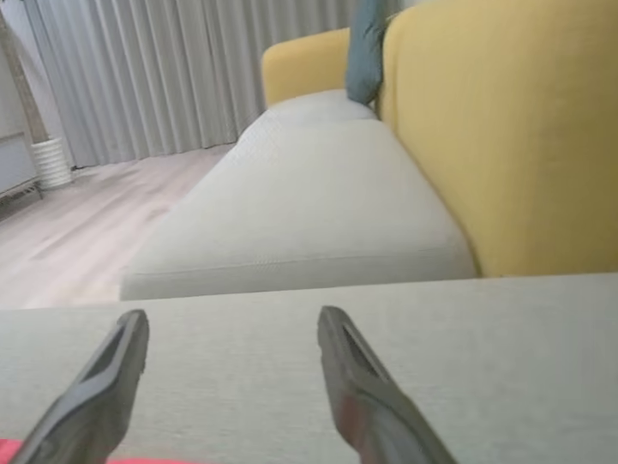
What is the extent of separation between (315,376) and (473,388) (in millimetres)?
104

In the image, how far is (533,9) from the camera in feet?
1.721

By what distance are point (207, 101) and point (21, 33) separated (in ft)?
5.499

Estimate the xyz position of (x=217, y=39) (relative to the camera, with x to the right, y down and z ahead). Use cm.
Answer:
(-75.9, -156.9, 359.0)

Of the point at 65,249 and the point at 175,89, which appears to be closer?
the point at 65,249

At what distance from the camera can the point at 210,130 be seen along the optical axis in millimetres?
3846

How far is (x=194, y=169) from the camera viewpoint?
3.027 meters

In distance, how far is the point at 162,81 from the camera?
145.53 inches

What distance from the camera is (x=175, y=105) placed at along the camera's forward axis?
3767 mm

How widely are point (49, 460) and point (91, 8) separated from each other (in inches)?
169.99

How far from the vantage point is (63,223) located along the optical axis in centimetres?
221.3

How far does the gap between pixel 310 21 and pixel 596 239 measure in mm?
3450

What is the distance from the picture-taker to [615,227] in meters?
0.528

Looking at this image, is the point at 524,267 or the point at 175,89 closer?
the point at 524,267

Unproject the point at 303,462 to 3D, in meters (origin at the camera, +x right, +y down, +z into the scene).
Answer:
(-0.002, 0.137, 0.241)

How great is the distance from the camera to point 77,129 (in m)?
3.851

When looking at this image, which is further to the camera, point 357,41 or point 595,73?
point 357,41

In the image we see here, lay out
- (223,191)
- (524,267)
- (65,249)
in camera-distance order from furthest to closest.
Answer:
(65,249), (223,191), (524,267)

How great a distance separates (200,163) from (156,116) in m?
0.941

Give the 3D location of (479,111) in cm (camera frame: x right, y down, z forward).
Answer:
(23.1, -16.3, 66.1)

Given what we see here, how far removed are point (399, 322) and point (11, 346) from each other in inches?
16.05

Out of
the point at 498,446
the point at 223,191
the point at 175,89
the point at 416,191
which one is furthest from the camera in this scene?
the point at 175,89

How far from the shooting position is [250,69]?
367.8 cm
